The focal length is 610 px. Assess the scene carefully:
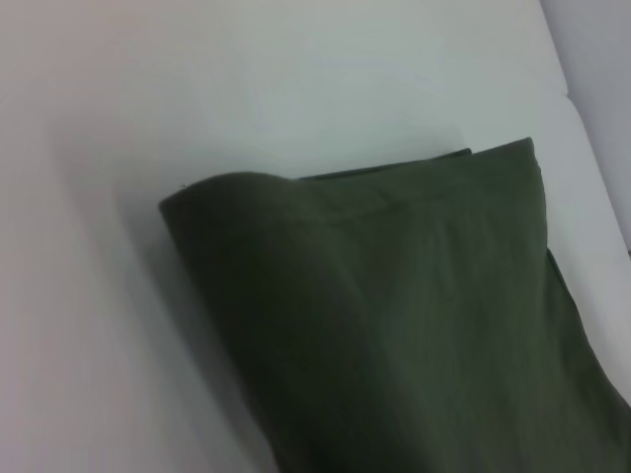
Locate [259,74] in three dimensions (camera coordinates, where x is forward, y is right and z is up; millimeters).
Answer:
(257, -23, 68)

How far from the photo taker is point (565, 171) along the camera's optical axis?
59.0cm

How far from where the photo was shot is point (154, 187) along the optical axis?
193 mm

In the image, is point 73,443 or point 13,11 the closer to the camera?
point 73,443

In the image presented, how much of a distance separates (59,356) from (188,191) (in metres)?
0.07

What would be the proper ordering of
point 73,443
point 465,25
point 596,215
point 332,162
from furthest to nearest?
1. point 596,215
2. point 465,25
3. point 332,162
4. point 73,443

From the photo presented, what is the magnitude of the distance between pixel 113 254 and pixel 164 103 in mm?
61

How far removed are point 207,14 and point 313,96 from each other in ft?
0.20

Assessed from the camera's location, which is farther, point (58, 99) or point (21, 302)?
point (58, 99)

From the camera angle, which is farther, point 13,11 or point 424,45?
point 424,45

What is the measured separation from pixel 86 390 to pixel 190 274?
5.4 cm

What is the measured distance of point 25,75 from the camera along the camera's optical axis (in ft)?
0.56

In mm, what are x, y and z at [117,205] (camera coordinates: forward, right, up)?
(180, -58, 9)

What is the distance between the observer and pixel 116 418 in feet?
0.52

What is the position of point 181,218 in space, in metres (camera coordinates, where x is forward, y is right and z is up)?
(0.195, -0.043, 0.006)

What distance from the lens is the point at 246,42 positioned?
0.26 metres

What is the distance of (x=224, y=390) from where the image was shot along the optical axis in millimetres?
189

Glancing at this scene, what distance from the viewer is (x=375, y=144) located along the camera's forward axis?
1.033 feet

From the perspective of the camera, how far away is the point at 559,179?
0.56 metres

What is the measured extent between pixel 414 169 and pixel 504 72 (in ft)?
0.89

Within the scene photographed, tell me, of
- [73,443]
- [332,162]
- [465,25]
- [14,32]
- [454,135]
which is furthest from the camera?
[465,25]

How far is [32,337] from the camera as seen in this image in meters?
0.15
